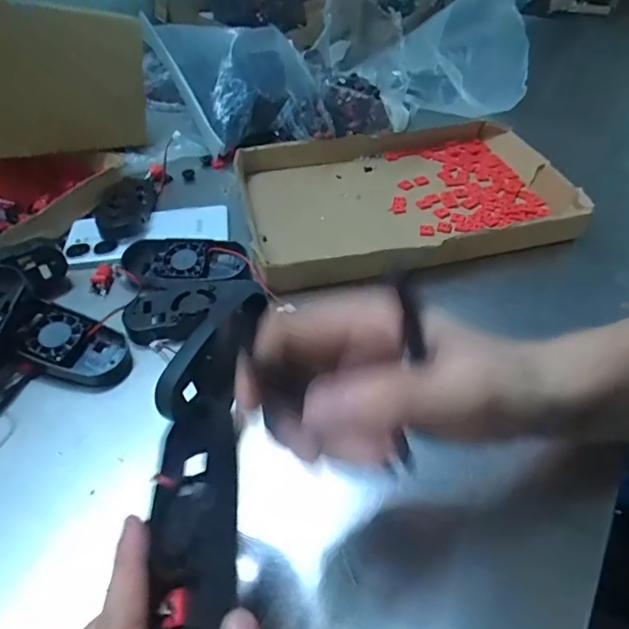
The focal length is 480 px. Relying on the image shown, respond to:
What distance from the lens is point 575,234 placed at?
443mm

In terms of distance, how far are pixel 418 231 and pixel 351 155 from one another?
0.177 meters

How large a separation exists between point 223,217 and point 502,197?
0.294 m

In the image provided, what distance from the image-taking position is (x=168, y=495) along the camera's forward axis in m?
0.217

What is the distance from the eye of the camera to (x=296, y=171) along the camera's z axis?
575 millimetres

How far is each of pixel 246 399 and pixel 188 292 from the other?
0.792 feet

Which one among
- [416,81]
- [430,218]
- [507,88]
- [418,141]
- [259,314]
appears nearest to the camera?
[259,314]

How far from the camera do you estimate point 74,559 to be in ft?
0.878

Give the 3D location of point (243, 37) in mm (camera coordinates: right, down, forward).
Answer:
(-94, -366, 631)

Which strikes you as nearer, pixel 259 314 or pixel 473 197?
pixel 259 314

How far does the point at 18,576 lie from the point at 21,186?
1.421 ft

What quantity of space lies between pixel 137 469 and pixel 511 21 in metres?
0.694

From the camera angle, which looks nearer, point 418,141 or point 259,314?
point 259,314

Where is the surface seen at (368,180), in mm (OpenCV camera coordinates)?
(62, -156, 556)

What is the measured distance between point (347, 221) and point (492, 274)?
0.504 ft

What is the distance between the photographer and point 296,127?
1.958ft

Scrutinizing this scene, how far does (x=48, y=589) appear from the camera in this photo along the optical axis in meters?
0.254

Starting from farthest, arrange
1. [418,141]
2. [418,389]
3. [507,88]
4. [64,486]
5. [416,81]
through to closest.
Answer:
[507,88]
[416,81]
[418,141]
[64,486]
[418,389]

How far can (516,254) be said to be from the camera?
45.2 cm

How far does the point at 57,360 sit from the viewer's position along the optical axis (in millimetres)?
356

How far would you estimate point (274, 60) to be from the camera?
64.4 centimetres

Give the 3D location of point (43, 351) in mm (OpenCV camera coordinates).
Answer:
(-204, 27, 359)

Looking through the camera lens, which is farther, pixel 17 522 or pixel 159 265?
pixel 159 265
